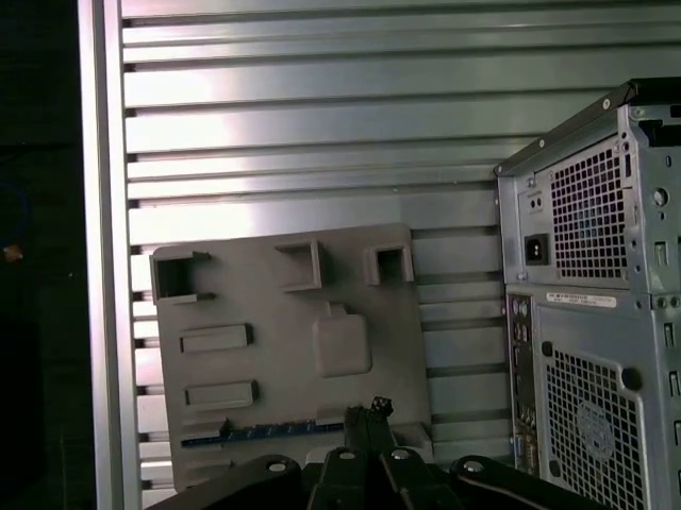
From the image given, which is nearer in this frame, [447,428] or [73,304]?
[447,428]

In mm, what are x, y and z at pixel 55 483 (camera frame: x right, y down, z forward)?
(-761, 601, 1121)

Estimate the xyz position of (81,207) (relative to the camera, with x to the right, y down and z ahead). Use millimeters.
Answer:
(-710, -147, 1153)

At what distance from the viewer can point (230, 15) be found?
1.201 ft

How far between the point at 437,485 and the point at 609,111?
20.7 cm

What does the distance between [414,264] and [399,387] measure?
10.4 centimetres

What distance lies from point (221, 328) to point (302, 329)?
0.214 ft

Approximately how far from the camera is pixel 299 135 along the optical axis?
1.191 feet

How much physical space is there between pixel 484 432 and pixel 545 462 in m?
0.067

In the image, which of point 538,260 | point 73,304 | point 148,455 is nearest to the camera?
point 538,260

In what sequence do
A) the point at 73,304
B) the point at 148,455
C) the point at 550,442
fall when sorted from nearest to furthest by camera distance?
the point at 550,442 → the point at 148,455 → the point at 73,304

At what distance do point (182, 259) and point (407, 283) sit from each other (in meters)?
0.187

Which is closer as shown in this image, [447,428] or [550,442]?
[550,442]

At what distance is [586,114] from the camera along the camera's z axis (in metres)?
0.231

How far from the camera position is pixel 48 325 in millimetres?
1138

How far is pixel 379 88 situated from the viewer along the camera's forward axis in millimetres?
365

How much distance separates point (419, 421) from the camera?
0.351 meters

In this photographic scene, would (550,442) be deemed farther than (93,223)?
No

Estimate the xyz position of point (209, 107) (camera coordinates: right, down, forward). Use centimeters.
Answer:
(-11.2, -13.2, 36.3)

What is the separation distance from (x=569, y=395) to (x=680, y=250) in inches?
4.56

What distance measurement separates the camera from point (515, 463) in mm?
344

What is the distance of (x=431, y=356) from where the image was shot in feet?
1.180

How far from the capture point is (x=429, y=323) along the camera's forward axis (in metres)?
0.362
